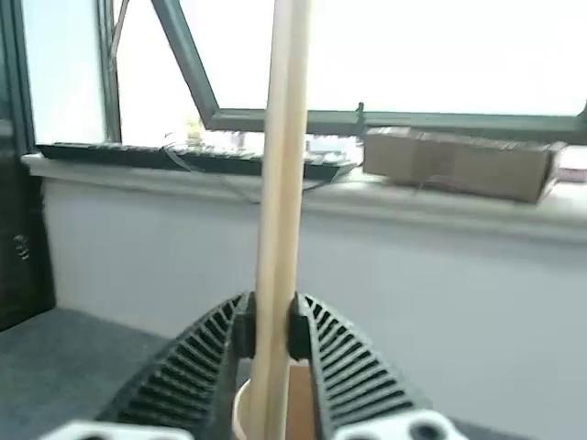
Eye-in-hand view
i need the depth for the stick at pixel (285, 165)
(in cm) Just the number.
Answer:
11.2
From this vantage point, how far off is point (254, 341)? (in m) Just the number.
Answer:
0.117
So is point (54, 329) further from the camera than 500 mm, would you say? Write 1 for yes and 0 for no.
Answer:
1
